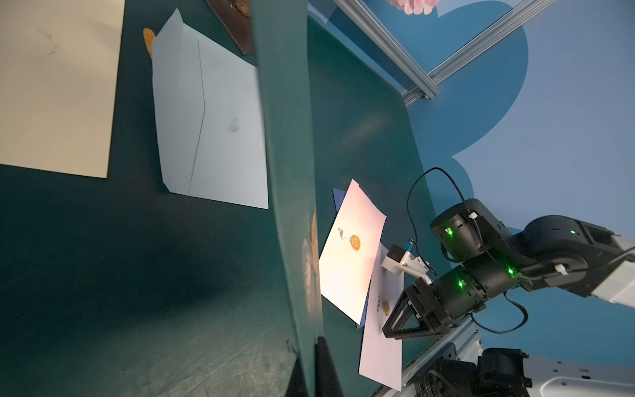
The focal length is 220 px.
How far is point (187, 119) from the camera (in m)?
0.24
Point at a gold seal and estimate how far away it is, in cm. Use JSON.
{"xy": [356, 243], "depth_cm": 38.4}
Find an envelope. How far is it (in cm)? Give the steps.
Location: (208, 112)
Edges: (202, 35), (215, 199)
Size in pixels = √((215 - 202)² + (199 - 35)²) = 165 px
Real size ≈ 20.7 cm
Depth = focal length · real size / size in pixels = 220 · 20.7 / 165 = 27.6 cm
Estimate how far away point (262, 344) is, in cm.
23.9
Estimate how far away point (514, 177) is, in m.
0.58
